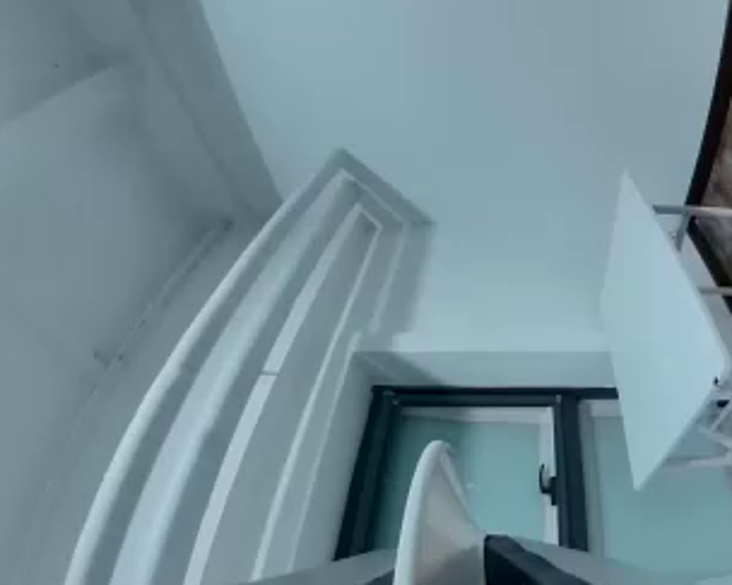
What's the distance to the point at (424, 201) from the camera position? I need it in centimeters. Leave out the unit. 210.1
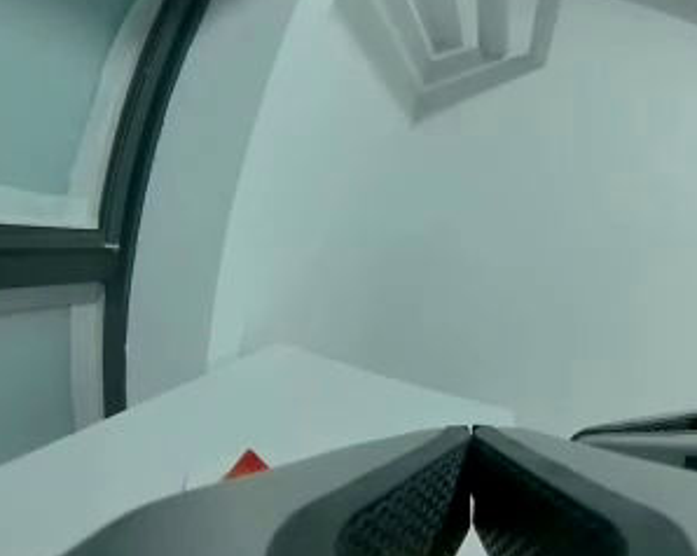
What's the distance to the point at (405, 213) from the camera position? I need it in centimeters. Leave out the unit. 152.3
